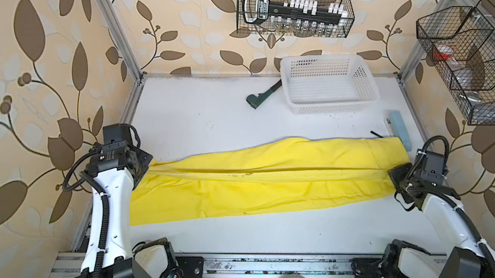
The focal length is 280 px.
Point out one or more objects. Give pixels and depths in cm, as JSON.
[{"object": "black tool in basket", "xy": [258, 7], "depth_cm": 86.6}, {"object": "white plastic laundry basket", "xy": [327, 83], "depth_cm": 120.7}, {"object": "red item in basket", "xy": [436, 54], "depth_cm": 83.6}, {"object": "dark green pipe wrench", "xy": [254, 100], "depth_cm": 113.1}]
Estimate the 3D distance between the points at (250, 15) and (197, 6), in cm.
22.2
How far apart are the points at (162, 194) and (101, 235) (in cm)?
48.2
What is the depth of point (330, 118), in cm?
109.2
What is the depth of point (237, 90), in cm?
119.9
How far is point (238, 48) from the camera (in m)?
1.154
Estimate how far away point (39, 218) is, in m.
0.717
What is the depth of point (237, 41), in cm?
112.9
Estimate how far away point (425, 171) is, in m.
0.674
